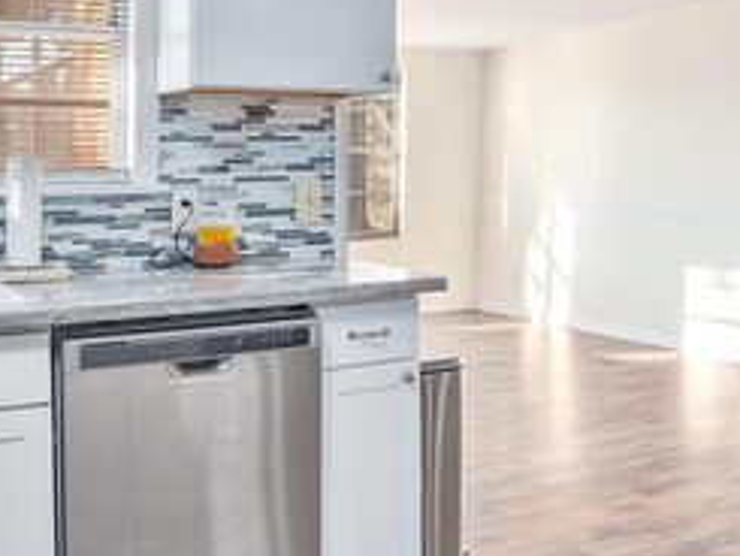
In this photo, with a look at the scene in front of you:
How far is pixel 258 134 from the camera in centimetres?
313

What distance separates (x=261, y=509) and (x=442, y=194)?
22.1ft

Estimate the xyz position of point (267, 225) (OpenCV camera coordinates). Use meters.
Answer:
(-0.30, -0.16, 3.17)

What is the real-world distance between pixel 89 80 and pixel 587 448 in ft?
8.91

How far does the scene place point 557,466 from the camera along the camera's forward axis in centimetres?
437

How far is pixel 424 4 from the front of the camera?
678 centimetres

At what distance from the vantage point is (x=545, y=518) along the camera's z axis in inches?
147

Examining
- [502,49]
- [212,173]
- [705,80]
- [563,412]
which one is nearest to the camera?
[212,173]

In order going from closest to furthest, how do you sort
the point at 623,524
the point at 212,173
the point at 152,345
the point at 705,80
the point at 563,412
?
the point at 152,345, the point at 212,173, the point at 623,524, the point at 563,412, the point at 705,80

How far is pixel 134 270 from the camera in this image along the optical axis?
9.51 ft

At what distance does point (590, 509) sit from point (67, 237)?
2.05 metres

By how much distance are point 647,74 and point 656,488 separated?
3976mm

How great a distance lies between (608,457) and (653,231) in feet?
10.4

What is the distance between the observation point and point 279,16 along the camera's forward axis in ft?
9.16

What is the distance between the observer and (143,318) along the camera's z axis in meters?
2.34

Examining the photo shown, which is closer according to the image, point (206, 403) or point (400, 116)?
point (206, 403)

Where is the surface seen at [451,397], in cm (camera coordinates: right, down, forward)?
(22, 32, 298)

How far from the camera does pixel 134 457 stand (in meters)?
2.36

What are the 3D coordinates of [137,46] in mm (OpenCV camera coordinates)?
(-644, -641, 2917)

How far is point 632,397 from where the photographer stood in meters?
5.69

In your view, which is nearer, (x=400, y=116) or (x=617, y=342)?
(x=617, y=342)

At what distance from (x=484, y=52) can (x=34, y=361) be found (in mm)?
7278

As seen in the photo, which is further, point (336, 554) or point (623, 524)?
point (623, 524)
